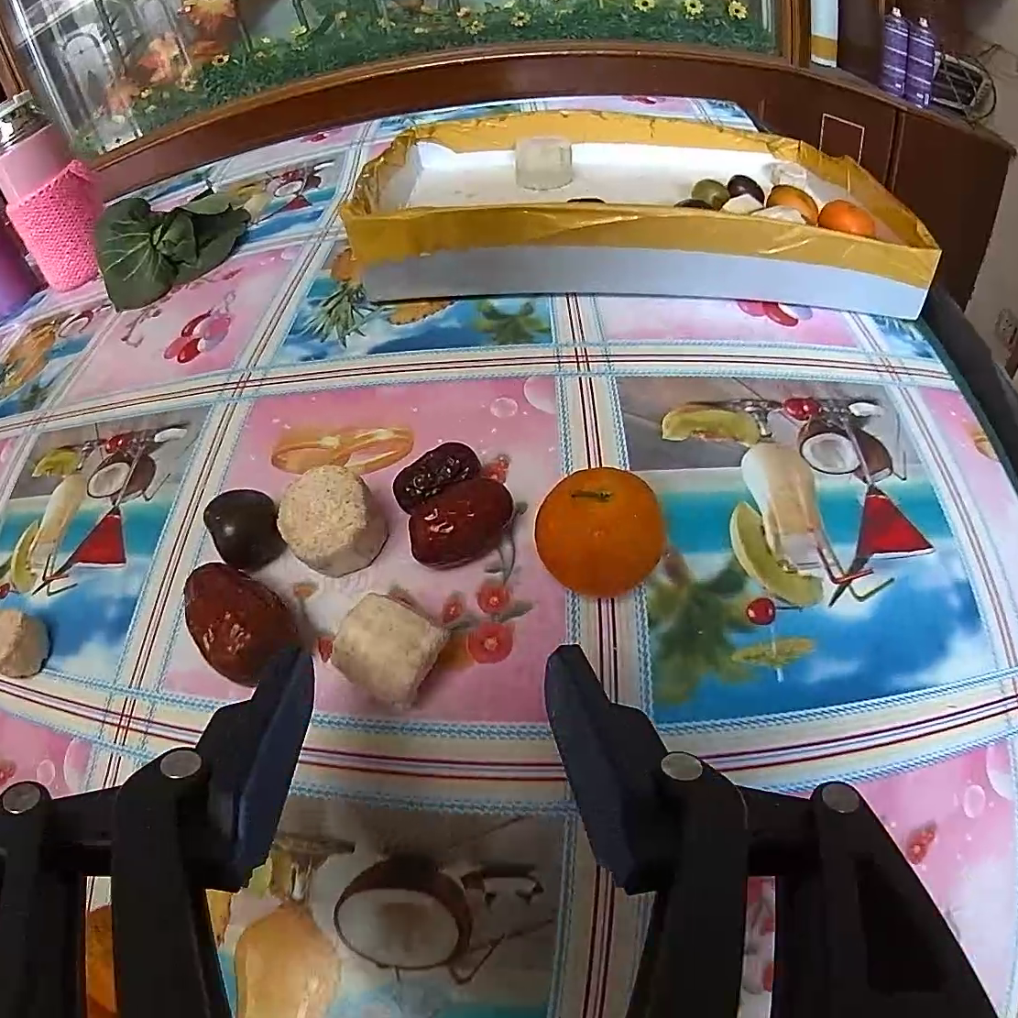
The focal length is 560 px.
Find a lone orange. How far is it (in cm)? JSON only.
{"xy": [600, 530], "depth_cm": 13.7}
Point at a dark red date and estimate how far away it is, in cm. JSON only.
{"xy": [235, 624], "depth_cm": 14.2}
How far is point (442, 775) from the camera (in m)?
0.131
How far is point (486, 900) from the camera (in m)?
0.110
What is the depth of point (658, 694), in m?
0.133
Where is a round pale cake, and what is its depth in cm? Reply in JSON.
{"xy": [334, 519], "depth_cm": 16.0}
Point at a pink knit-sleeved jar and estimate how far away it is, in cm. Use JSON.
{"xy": [46, 193], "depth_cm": 32.1}
